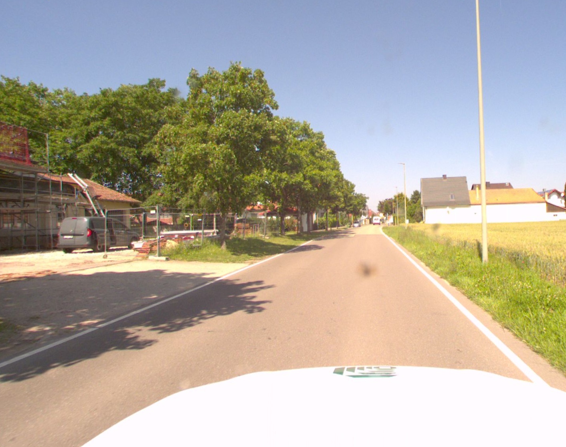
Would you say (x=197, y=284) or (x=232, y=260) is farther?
(x=232, y=260)

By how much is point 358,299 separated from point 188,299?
11.4 ft

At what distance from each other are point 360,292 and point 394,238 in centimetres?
2119

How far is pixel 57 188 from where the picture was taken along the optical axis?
96.6ft

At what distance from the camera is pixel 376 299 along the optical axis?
7151 millimetres

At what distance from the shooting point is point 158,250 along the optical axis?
16.8 m

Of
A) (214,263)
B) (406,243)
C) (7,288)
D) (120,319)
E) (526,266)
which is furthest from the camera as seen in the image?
(406,243)

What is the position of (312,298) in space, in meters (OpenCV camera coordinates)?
(0.64, 1.46, 7.70)

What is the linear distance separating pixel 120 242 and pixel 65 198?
9.54 metres

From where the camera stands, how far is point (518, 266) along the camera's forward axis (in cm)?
883

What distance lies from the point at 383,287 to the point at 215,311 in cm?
359

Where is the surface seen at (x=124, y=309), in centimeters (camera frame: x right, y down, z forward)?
(-276, 155, 786)

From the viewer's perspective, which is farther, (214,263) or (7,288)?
(214,263)

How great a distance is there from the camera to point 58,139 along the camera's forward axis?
38.9 metres

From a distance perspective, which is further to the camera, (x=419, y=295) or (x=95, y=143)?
(x=95, y=143)

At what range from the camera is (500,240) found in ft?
45.3

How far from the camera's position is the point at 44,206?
1125 inches

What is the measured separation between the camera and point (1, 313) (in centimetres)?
758

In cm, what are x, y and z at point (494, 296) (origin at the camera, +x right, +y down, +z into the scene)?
(363, 124, 611)

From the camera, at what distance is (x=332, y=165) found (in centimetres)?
3835

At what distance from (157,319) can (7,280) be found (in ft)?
20.8

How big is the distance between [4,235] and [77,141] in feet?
53.1

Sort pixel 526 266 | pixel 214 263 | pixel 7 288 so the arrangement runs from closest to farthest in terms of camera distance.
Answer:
pixel 526 266
pixel 7 288
pixel 214 263
